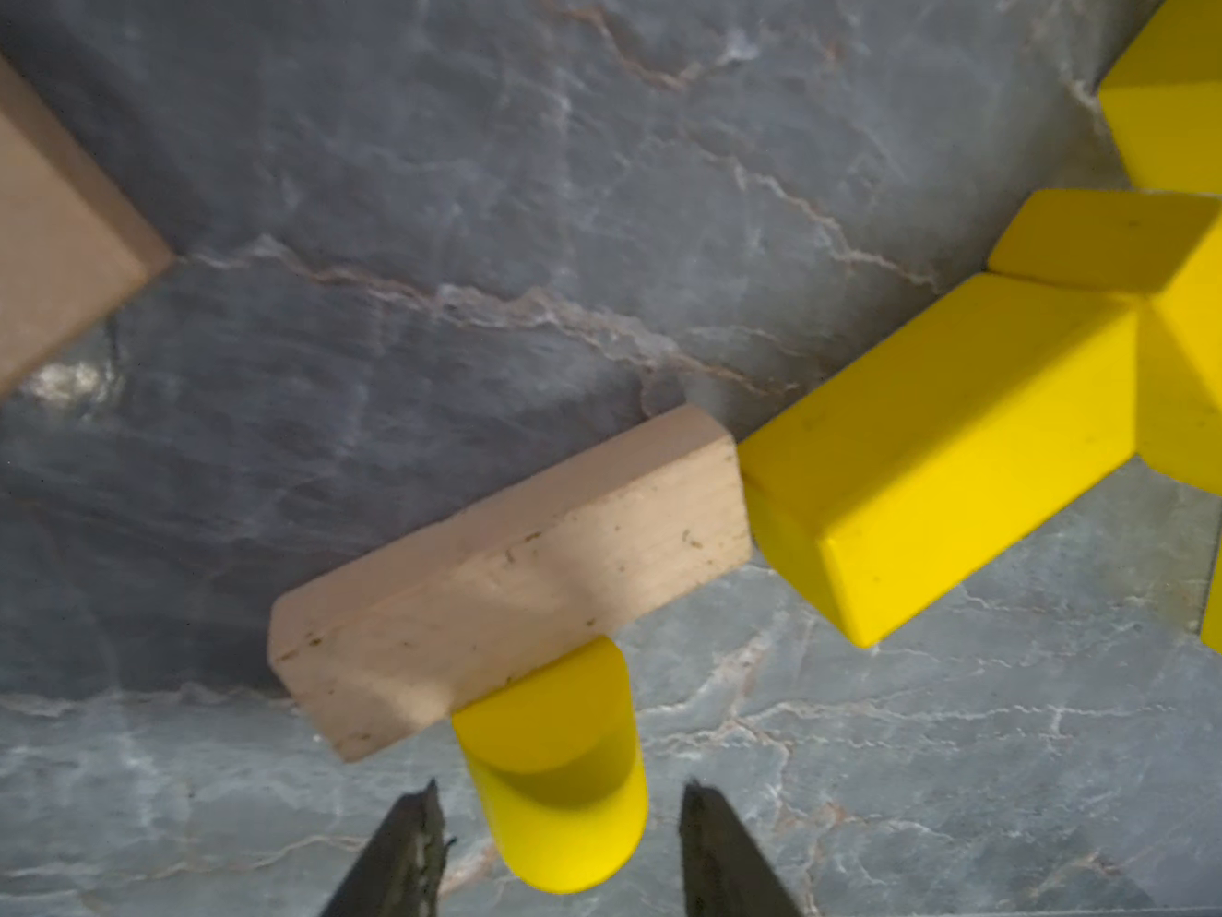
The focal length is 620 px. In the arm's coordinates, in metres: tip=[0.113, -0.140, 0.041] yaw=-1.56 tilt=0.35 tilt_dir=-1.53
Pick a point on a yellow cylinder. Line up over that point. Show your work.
Yellow cylinder: pixel (548, 739)
Going straight down, the gripper lands at: (546, 827)
Offset right in the image: about 0.002 m
Offset up in the image: about 0.012 m
Image right, in the arm's axes = (cos(yaw), sin(yaw)) = (cos(-1.56), sin(-1.56)) = (0.011, -1.000)
Image up, in the arm's axes = (-sin(yaw), cos(yaw)) = (1.000, 0.011)
Move = offset right * image right + offset up * image up = 0.002 * (0.011, -1.000) + 0.012 * (1.000, 0.011) = (0.012, -0.002) m
Target = tip + move = (0.113, -0.140) + (0.012, -0.002) = (0.125, -0.142) m
Length of the move = sqrt(0.012^2 + (-0.002)^2) = 0.012 m
Lined up already (within 0.02 m)? 0.012 < 0.02, so yes
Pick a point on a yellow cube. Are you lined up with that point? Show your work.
Yellow cube: pixel (978, 420)
Going straight down, the gripper lands at: (546, 827)
Offset right in the image: about 0.070 m
Offset up in the image: about 0.052 m
Image right, in the arm's axes = (cos(yaw), sin(yaw)) = (cos(-1.56), sin(-1.56)) = (0.011, -1.000)
Image up, in the arm's axes = (-sin(yaw), cos(yaw)) = (1.000, 0.011)
Move = offset right * image right + offset up * image up = 0.070 * (0.011, -1.000) + 0.052 * (1.000, 0.011) = (0.053, -0.069) m
Target = tip + move = (0.113, -0.140) + (0.053, -0.069) = (0.166, -0.209) m
Length of the move = sqrt(0.053^2 + (-0.069)^2) = 0.087 m
Lined up (within 0.02 m)? 0.087 >= 0.02, so no
